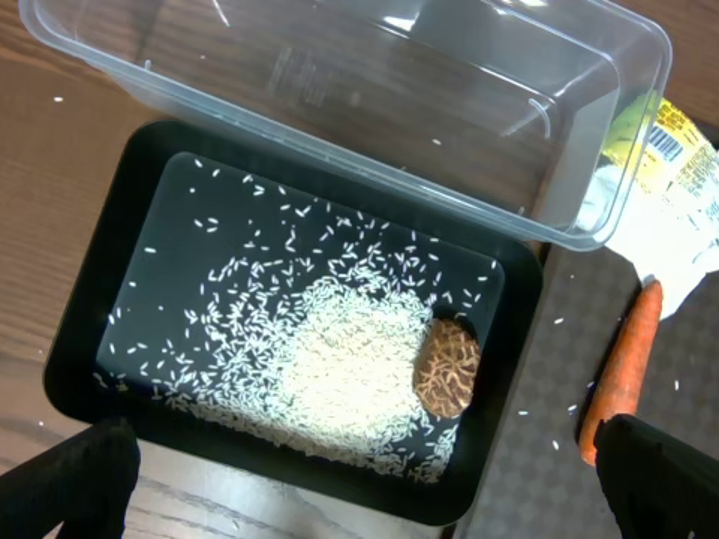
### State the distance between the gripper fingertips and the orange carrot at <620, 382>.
0.296 metres

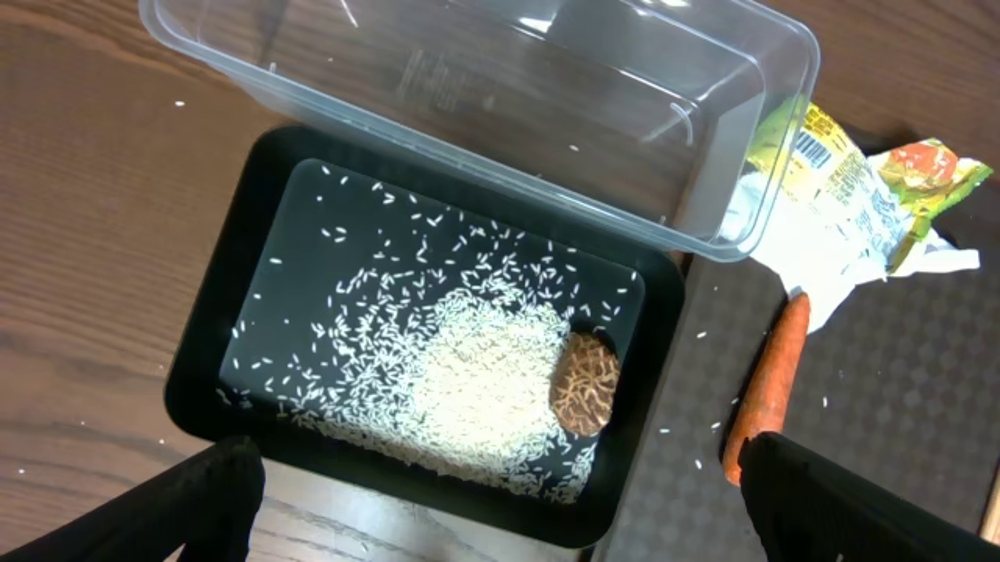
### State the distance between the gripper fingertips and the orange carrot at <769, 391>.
0.298 metres

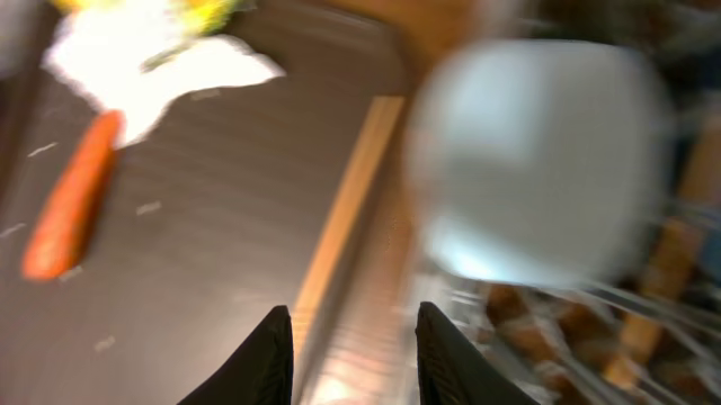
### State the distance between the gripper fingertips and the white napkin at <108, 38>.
0.283 metres

